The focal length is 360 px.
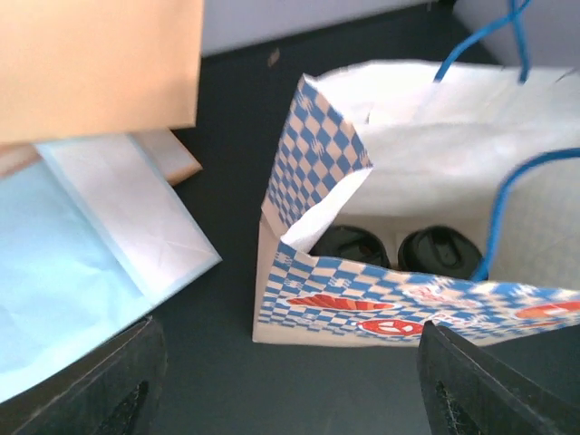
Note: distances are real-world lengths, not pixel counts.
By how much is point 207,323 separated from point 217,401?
0.086 metres

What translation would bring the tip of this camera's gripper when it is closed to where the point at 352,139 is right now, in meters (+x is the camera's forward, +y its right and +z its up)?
(0.111, 0.035, 0.080)

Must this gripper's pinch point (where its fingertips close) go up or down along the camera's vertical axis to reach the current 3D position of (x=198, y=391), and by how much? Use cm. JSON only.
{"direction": "down", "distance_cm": 15.4}

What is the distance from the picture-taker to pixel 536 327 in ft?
0.846

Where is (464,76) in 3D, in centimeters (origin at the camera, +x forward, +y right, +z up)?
(25.9, 12.7, 10.6)

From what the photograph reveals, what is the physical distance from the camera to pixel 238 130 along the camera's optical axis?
0.536m

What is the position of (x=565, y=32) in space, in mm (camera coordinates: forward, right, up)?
(622, 485, 332)

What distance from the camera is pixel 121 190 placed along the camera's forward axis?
1.316 ft

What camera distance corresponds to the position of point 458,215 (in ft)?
1.457

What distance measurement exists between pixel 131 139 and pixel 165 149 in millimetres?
49

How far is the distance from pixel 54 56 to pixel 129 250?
0.200 m

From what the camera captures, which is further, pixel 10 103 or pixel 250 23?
pixel 250 23

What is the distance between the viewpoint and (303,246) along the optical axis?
0.643 ft

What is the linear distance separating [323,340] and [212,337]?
0.434 ft

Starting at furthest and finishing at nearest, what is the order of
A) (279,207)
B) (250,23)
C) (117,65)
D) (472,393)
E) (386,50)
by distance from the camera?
(386,50), (250,23), (117,65), (279,207), (472,393)

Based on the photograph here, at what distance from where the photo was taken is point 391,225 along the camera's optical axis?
1.524 ft

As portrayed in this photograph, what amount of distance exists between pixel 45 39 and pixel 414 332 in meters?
0.418

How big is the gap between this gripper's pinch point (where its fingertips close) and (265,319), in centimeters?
21.6

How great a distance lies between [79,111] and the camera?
377 millimetres

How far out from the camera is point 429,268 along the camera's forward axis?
0.347 m

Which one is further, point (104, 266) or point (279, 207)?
point (104, 266)

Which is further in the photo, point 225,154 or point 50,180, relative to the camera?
point 225,154

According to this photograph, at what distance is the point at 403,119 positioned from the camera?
28.7 centimetres

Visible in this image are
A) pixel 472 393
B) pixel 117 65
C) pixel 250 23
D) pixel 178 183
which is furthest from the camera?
pixel 250 23

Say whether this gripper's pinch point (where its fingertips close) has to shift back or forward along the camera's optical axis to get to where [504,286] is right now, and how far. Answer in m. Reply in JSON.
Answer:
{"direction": "forward", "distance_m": 0.084}

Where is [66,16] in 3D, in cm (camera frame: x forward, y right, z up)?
(32.4, -20.7, 18.7)

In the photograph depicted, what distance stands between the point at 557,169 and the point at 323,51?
17.15 inches
